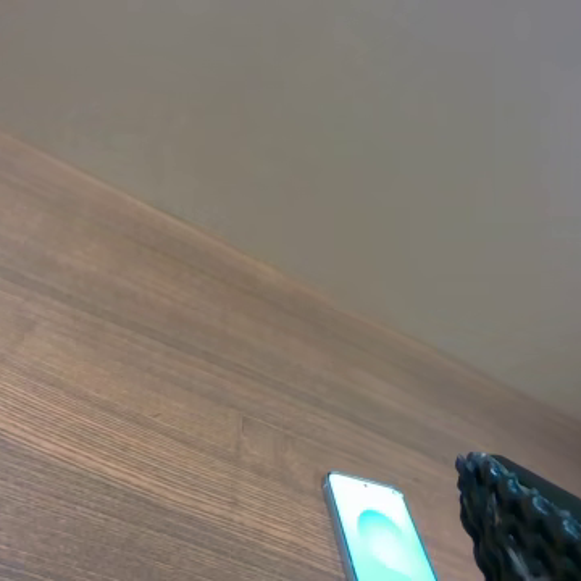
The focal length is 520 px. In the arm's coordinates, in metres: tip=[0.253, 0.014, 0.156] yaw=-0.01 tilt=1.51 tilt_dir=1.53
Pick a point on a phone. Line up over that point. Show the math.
Phone: at (376, 531)
Spot straight below the gripper: below the picture
Gap right in the picture ≈ 0.199 m
Gap up in the picture ≈ 0.159 m
Picture right, in the arm's axes = (cos(yaw), sin(yaw)) = (cos(-0.01), sin(-0.01)) = (1.000, -0.010)
Picture up, in the arm's axes = (-sin(yaw), cos(yaw)) = (0.010, 1.000)
Move = gap right · picture right + gap up · picture up = 0.199 · (1.000, -0.010) + 0.159 · (0.010, 1.000) = (0.201, 0.157) m
New position = tip + move = (0.253, 0.014) + (0.201, 0.157) = (0.454, 0.171) m
Length of the move = √(0.201² + 0.157²) = 0.255 m
Lined up already (within 0.02 m)? 0.255 ≥ 0.02, so no
